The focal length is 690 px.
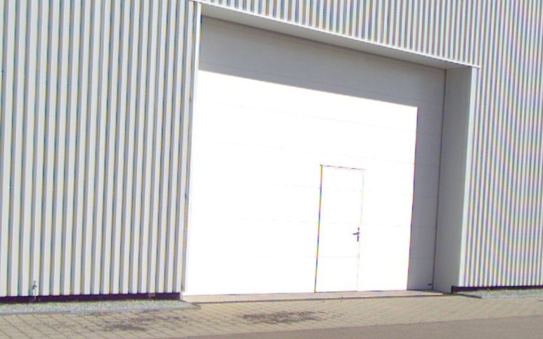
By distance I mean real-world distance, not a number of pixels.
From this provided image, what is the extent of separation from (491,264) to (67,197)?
373 inches

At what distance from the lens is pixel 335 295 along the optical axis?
39.5 ft

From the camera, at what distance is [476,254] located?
48.5 feet

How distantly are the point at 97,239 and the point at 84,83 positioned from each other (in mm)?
2089

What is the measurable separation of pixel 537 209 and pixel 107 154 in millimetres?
10372

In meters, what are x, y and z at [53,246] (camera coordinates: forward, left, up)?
(9.14, 2.98, -1.00)

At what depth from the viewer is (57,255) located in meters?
9.20

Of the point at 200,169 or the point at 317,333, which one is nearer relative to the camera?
the point at 317,333

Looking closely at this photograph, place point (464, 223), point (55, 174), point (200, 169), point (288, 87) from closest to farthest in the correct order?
1. point (55, 174)
2. point (200, 169)
3. point (288, 87)
4. point (464, 223)

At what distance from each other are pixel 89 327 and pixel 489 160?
9913 millimetres

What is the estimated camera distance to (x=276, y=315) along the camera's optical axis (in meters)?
9.52

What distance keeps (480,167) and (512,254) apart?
2.13m

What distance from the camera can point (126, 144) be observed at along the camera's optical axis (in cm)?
987

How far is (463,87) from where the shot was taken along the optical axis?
1453 cm

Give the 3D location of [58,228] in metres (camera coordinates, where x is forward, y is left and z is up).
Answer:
(9.21, 2.93, -0.77)

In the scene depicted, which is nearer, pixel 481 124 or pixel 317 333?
pixel 317 333

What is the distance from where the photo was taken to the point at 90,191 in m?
9.49

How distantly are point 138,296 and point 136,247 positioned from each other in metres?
0.71

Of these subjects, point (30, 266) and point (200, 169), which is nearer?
point (30, 266)

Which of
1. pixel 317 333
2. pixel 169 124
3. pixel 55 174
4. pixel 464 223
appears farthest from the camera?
pixel 464 223

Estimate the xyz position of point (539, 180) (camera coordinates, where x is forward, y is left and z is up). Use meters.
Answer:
(16.01, -5.81, -0.27)

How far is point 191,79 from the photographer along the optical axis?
10535 mm

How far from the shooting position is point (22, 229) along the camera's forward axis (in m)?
8.87
